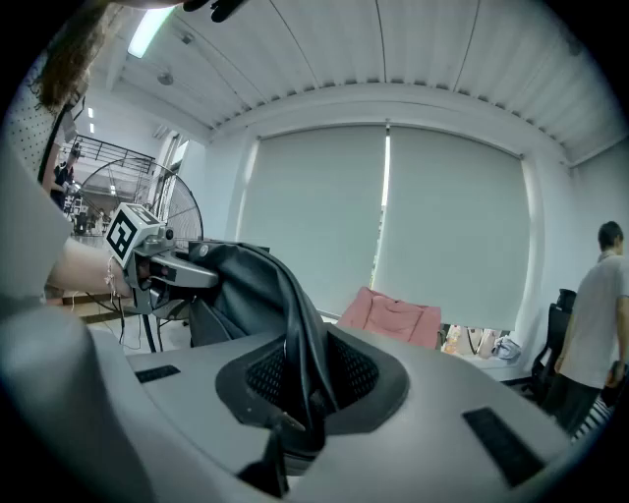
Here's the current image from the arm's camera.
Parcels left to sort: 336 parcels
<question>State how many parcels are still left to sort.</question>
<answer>There are 336 parcels left to sort.</answer>
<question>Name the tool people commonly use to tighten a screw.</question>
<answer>A screwdriver</answer>
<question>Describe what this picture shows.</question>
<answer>A fisheye view of a bright indoor room shows a gripper with black material by its jaws, a marker-covered device, large window blinds and a person standing on the right.</answer>
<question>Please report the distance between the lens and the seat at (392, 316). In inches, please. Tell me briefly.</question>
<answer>Roughly 37.1in from the viewpoint.</answer>
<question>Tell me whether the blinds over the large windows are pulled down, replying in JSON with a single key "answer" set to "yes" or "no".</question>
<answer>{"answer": "yes"}</answer>
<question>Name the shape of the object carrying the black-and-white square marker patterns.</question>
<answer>A cube</answer>
